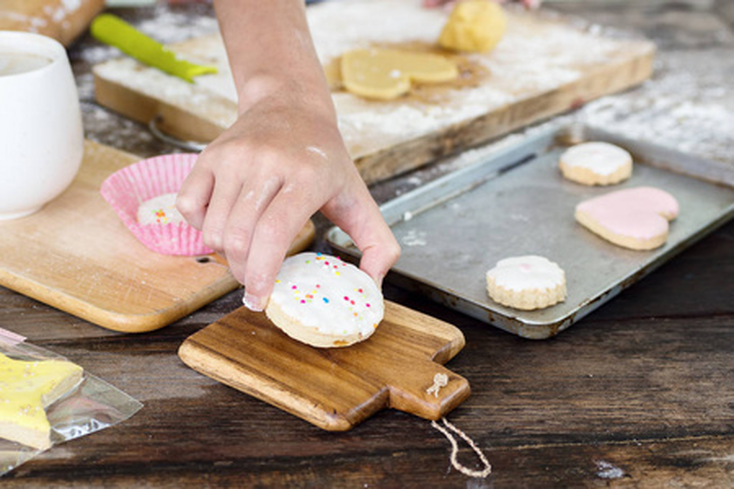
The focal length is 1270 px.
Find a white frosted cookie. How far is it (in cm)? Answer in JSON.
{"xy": [325, 300], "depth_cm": 68.5}
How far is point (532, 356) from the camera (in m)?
0.71
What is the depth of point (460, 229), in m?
0.84
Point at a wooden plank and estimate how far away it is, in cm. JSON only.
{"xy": [333, 370], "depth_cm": 66.5}
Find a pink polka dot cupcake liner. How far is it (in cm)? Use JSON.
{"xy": [147, 189], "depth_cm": 84.5}
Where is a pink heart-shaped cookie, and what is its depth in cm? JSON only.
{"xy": [630, 217], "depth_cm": 82.9}
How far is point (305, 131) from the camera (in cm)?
71.2
